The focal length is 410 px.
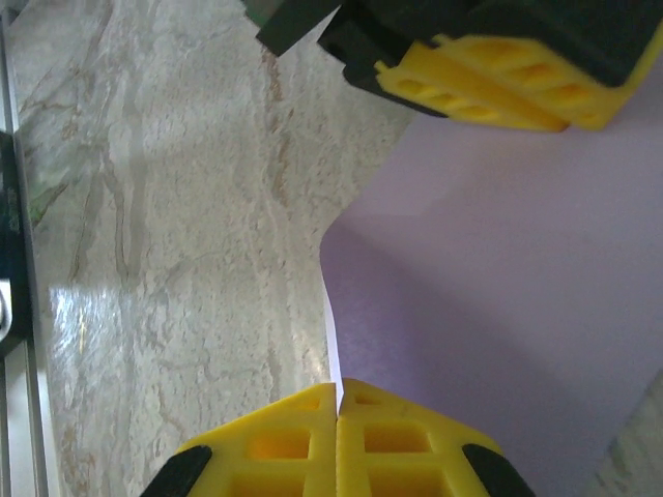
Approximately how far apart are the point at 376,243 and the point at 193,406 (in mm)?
100

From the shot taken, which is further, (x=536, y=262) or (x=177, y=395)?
(x=177, y=395)

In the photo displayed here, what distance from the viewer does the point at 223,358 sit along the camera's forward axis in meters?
0.163

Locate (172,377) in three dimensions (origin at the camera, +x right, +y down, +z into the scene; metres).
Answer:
(-0.069, 0.056, 0.174)

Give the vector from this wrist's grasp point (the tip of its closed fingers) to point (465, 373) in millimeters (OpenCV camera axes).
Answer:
(38, 1, 25)

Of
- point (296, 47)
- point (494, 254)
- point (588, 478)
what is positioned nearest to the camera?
point (588, 478)

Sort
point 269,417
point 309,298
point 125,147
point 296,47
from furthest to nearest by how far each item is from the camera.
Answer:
point 125,147
point 296,47
point 309,298
point 269,417

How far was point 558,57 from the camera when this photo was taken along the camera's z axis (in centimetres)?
7.8

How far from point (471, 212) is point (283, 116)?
3.93 inches

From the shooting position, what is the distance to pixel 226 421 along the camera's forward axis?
154 millimetres

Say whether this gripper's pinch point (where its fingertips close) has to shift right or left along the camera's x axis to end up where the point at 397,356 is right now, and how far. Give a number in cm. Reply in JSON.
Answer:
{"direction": "right", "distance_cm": 2.0}

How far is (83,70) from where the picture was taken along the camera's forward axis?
0.998ft

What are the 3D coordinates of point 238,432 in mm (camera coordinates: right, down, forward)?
(-16, 31, 68)

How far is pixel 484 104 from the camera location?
0.112 meters

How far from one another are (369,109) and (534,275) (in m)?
0.090

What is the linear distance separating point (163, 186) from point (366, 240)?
0.126 metres

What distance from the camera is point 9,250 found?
262mm

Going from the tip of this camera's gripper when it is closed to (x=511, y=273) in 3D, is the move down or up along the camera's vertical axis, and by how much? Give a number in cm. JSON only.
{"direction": "up", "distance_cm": 2.8}

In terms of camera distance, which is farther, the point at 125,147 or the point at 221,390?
the point at 125,147

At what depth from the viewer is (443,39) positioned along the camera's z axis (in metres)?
0.081

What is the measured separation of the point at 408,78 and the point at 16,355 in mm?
272

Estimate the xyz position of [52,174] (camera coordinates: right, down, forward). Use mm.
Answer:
(-197, -52, 282)

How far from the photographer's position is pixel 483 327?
0.119 meters

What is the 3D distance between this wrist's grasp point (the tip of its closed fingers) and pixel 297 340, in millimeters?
57

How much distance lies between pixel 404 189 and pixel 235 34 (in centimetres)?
14.7

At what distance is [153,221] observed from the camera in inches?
8.27

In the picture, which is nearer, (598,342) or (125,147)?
(598,342)
